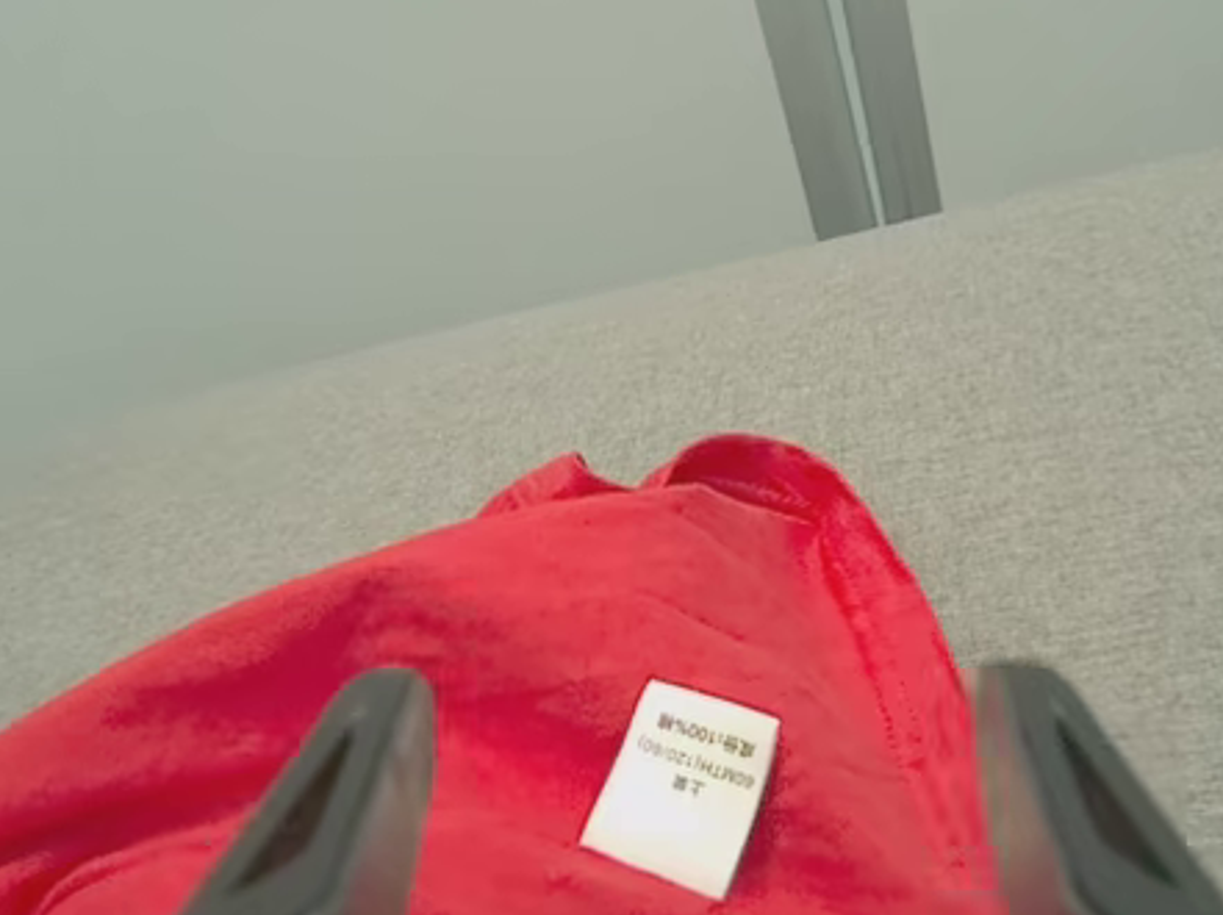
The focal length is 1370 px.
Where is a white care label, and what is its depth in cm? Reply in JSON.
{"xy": [686, 786], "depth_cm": 23.1}
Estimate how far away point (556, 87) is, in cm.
75.4
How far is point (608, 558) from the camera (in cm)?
25.8
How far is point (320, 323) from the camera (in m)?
0.857
